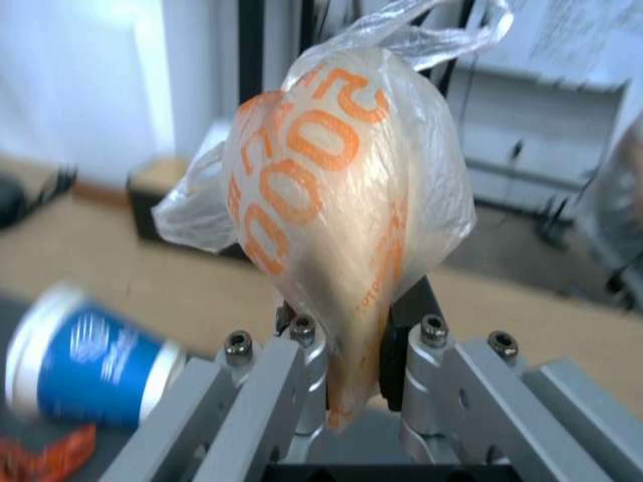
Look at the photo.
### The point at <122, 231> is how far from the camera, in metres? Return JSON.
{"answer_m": 0.527}

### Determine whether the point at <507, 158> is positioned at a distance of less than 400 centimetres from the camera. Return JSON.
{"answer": true}

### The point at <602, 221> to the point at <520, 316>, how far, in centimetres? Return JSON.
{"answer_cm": 128.0}

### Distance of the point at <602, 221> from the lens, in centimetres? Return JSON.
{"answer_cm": 140.9}

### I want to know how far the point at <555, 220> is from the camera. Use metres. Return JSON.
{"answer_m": 2.460}

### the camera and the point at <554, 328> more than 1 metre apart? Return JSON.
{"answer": false}

